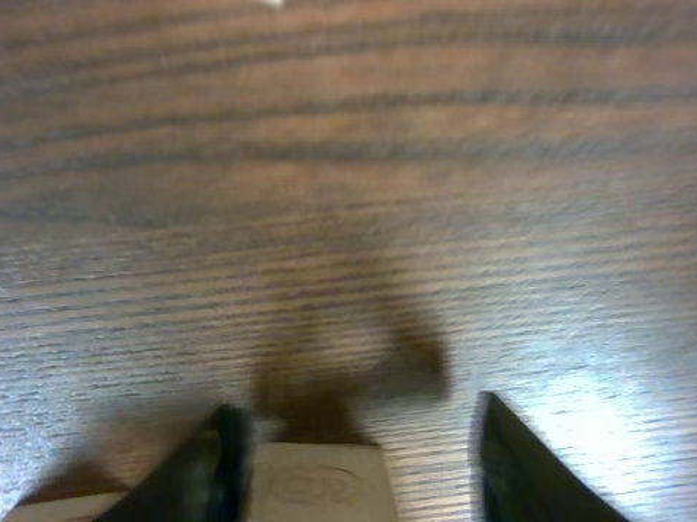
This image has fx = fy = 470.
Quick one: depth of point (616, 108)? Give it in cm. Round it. 10
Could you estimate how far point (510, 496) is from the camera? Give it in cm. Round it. 7
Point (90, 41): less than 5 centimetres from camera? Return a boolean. False
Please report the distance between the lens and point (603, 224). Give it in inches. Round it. 4
